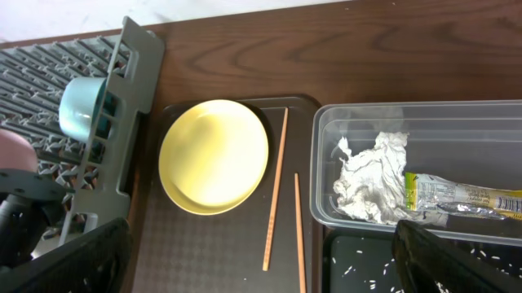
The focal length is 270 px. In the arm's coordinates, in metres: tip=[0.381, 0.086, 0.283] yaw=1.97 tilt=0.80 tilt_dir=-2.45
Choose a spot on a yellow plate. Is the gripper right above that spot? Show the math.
Yellow plate: at (214, 146)
Going straight down, the gripper lands at: (318, 238)
Error right in the picture ≈ -0.158 m
Error up in the picture ≈ 0.142 m
Picture right, in the arm's axes = (cos(yaw), sin(yaw)) = (cos(1.97), sin(1.97)) = (-0.389, 0.921)
Picture up, in the arm's axes = (-sin(yaw), cos(yaw)) = (-0.921, -0.389)
Move = error right × picture right + error up × picture up = -0.158 × (-0.389, 0.921) + 0.142 × (-0.921, -0.389) = (-0.069, -0.201) m
Goal = tip + move = (0.381, 0.086) + (-0.069, -0.201) = (0.312, -0.115) m
Length of the move = √((-0.069)² + (-0.201)²) = 0.213 m
Lined up (within 0.02 m)? 0.213 ≥ 0.02, so no
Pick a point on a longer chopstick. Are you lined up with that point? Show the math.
Longer chopstick: at (285, 119)
Going straight down, the gripper lands at: (318, 238)
Error right in the picture ≈ -0.040 m
Error up in the picture ≈ 0.175 m
Picture right, in the arm's axes = (cos(yaw), sin(yaw)) = (cos(1.97), sin(1.97)) = (-0.389, 0.921)
Picture up, in the arm's axes = (-sin(yaw), cos(yaw)) = (-0.921, -0.389)
Move = error right × picture right + error up × picture up = -0.040 × (-0.389, 0.921) + 0.175 × (-0.921, -0.389) = (-0.146, -0.105) m
Goal = tip + move = (0.381, 0.086) + (-0.146, -0.105) = (0.235, -0.019) m
Length of the move = √((-0.146)² + (-0.105)²) = 0.180 m
Lined up (within 0.02 m)? 0.180 ≥ 0.02, so no
